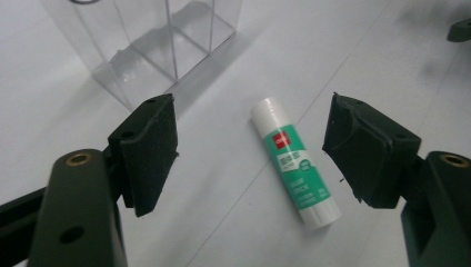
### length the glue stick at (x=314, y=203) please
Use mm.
94

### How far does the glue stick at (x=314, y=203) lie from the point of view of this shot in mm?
159

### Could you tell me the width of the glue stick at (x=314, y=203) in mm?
24

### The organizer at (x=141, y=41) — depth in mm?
141

